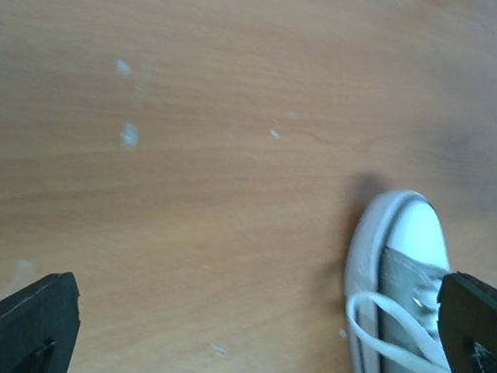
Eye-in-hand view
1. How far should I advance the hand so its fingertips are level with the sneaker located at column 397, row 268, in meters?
0.124 meters ahead.
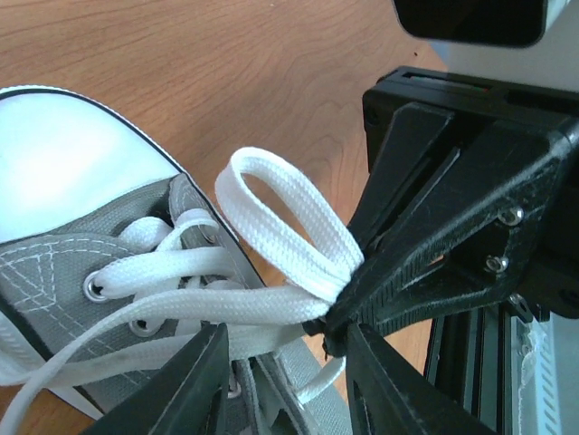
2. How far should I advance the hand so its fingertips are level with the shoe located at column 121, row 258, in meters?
0.020 meters ahead.
